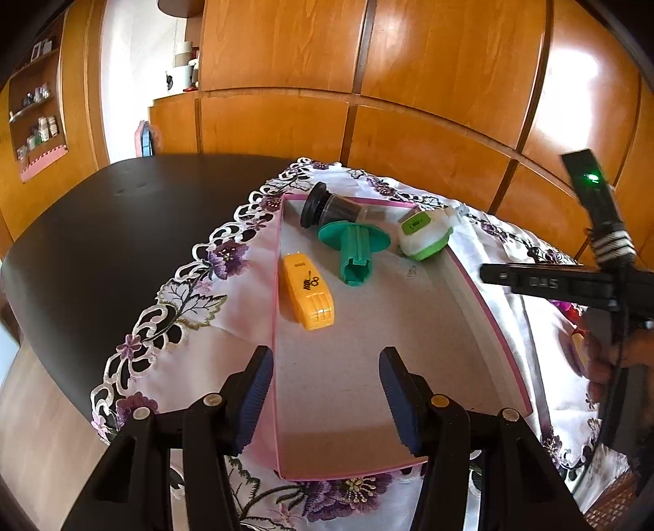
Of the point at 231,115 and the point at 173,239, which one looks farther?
the point at 231,115

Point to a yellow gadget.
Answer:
[309, 294]

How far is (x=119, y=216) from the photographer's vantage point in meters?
0.31

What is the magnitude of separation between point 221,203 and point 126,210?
19.1cm

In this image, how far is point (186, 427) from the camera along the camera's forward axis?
0.188ft

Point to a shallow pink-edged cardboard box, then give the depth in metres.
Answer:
(493, 323), 0.193 metres

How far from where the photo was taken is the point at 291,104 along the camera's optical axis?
444 mm

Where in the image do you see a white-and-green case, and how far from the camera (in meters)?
[425, 235], 0.248 meters

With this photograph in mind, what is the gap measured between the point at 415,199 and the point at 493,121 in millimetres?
281

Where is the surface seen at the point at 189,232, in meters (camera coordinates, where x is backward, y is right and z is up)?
(-0.286, -0.175, 0.068)

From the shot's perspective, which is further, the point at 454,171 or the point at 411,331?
the point at 454,171

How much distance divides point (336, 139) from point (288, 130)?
0.364 feet

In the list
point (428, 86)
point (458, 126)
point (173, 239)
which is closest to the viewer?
point (173, 239)

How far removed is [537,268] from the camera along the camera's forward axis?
0.11m

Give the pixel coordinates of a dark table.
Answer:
(102, 229)

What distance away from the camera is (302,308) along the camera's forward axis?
0.18m

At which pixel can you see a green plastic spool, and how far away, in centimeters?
(356, 253), 22.2 centimeters

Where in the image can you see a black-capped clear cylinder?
[327,206]

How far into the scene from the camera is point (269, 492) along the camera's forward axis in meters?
0.12

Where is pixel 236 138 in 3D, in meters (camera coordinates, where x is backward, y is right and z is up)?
(-0.515, -0.219, 0.363)

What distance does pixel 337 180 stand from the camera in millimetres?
422

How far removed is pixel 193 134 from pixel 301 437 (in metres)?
0.71

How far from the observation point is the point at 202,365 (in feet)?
0.55
